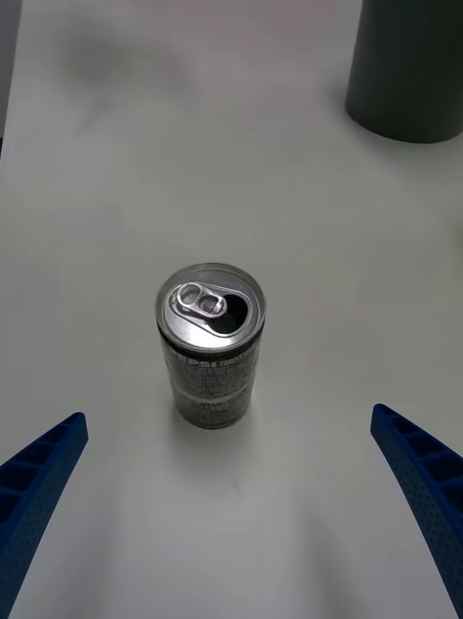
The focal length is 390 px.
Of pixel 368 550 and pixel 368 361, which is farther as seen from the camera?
pixel 368 361

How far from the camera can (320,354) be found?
27.6 centimetres

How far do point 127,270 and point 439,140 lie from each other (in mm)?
403

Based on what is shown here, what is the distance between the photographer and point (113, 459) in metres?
0.222

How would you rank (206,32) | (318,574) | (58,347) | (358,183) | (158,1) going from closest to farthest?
(318,574)
(58,347)
(358,183)
(206,32)
(158,1)

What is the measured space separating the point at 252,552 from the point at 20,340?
204 mm

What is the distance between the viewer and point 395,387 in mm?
265

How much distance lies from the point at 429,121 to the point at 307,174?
0.163 metres

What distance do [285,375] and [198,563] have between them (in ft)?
0.402

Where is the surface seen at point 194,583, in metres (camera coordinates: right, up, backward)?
(-0.018, -0.136, -0.188)

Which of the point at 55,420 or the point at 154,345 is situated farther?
the point at 154,345

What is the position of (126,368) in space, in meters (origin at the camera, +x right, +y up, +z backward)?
(-0.071, -0.040, -0.259)

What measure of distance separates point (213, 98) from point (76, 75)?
197 mm

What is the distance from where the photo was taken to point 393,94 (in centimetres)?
43.0

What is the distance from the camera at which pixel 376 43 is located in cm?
41.4

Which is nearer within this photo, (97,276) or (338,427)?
(338,427)

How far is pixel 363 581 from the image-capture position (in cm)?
19.4

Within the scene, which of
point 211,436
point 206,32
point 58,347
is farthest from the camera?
point 206,32

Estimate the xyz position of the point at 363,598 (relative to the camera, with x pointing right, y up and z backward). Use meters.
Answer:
(0.066, -0.144, -0.190)

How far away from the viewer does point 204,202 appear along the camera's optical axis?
37.3 centimetres

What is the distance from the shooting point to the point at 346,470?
227 mm

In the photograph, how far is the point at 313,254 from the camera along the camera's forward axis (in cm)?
34.0

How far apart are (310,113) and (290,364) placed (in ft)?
1.220
